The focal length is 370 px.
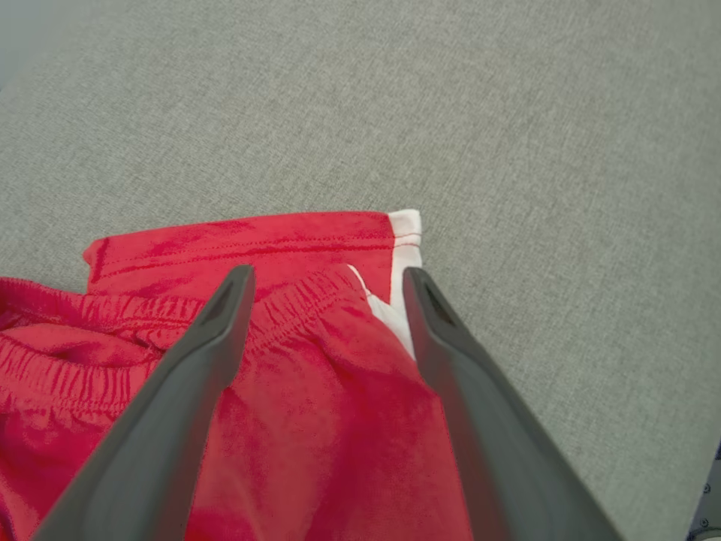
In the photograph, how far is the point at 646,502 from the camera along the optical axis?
0.170 metres

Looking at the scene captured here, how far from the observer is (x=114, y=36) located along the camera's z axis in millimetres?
219

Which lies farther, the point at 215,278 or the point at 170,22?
the point at 170,22

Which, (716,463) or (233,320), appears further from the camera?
(716,463)

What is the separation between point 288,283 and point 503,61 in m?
0.170

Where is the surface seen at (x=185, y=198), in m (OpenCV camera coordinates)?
(-0.091, -0.038, 0.181)

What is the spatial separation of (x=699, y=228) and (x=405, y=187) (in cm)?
15.1

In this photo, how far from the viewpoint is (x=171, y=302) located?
0.500 feet

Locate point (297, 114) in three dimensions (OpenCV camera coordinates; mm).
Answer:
(-34, -85, 194)

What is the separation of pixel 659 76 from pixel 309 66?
0.197 metres

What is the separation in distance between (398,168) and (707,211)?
0.529 ft

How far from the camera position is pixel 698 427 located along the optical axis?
182 millimetres

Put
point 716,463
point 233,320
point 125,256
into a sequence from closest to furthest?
1. point 233,320
2. point 125,256
3. point 716,463

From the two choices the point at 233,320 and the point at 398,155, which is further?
the point at 398,155

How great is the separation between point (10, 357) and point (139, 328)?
0.048 metres

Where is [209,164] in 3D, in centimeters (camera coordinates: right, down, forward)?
(-8.0, -5.7, 18.6)

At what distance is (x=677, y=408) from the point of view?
18.0 cm

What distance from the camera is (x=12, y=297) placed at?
15.0 centimetres

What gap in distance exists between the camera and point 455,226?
181 mm

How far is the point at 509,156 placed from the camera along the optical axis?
0.192m

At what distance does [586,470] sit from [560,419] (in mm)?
24

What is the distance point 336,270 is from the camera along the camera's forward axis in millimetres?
150

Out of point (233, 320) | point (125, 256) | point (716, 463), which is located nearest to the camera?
point (233, 320)
